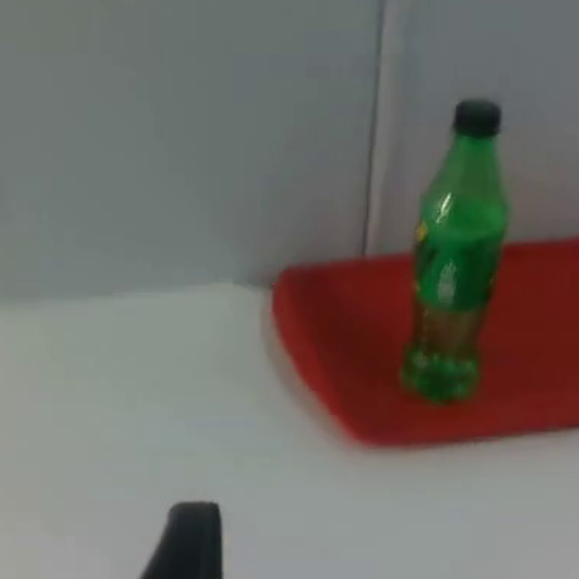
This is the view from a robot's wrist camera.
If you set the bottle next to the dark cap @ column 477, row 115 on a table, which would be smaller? dark cap
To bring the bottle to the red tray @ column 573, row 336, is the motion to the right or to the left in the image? right
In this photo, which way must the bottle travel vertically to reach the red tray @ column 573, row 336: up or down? down
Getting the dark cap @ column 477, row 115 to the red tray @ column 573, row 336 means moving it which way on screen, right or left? right
